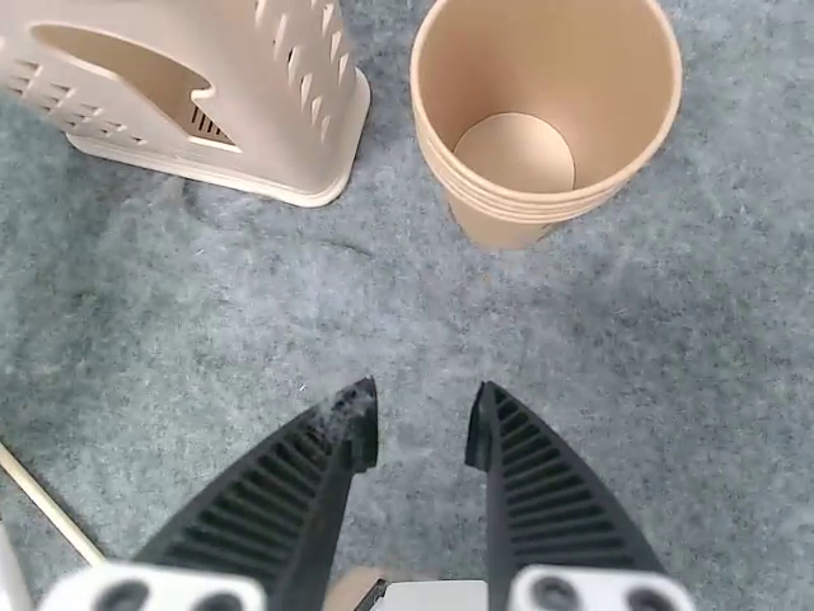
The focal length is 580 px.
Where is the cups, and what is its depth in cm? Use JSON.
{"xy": [547, 115], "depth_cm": 25.4}
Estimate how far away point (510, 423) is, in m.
0.116
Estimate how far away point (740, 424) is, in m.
0.243
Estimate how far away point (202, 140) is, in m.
0.232
